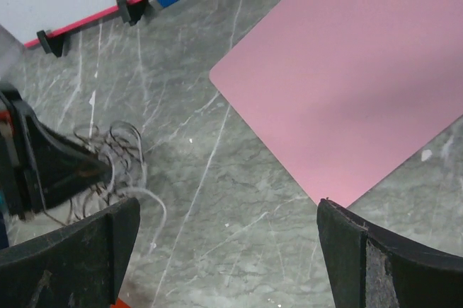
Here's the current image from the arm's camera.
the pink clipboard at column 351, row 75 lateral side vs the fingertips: right
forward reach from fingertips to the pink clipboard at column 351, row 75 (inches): 7.2
